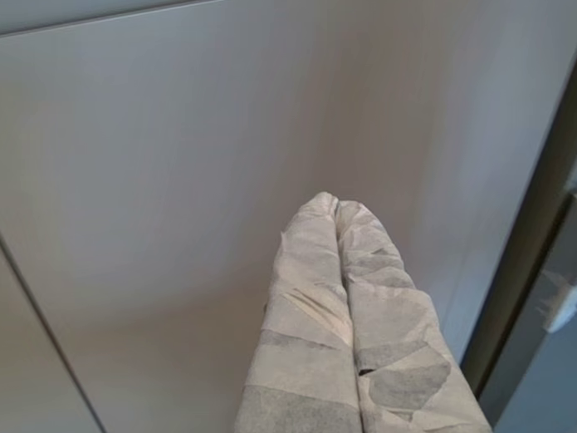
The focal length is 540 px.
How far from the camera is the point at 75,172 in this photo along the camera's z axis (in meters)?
0.374

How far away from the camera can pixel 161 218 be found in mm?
431

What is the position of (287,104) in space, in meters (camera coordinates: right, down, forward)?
(-0.001, -0.084, 0.417)

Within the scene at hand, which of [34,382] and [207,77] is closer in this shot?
[207,77]

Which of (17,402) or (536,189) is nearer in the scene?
(17,402)

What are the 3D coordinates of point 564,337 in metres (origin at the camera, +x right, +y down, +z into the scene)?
(0.394, 0.173, 0.769)

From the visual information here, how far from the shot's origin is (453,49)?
45.6 cm

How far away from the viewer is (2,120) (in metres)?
0.332

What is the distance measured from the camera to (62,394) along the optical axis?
0.513m

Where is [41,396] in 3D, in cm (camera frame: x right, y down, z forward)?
(-23.4, 17.0, 50.4)

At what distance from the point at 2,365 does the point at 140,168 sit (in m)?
0.221

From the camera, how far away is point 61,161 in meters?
0.365

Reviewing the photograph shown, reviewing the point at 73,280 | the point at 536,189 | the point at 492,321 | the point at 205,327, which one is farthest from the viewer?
the point at 492,321

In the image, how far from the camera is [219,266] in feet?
1.619

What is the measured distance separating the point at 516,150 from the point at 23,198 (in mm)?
479

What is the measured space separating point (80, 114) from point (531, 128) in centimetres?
44.7

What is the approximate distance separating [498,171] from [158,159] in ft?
1.238

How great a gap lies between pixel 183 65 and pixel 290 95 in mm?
88

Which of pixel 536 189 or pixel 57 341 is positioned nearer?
pixel 57 341

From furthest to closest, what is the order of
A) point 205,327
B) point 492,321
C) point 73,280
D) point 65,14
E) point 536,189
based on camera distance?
1. point 492,321
2. point 536,189
3. point 205,327
4. point 73,280
5. point 65,14

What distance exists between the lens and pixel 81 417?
0.549m

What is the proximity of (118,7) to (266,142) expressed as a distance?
0.481 feet

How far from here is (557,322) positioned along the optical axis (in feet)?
2.364
